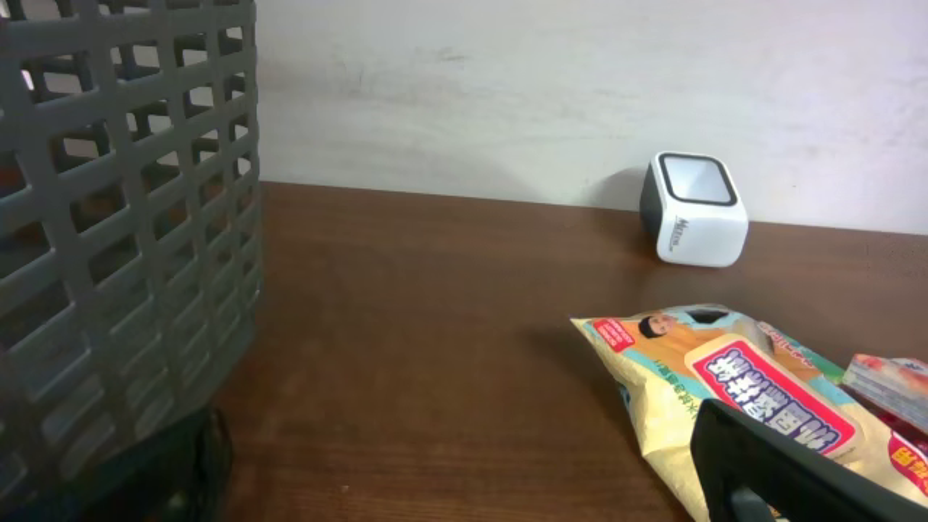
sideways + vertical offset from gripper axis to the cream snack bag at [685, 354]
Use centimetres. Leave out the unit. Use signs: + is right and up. 14.6, -11.9
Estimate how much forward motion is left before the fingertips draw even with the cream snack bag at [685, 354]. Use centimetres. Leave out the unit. 18.1
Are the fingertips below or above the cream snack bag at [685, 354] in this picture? below
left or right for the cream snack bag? right
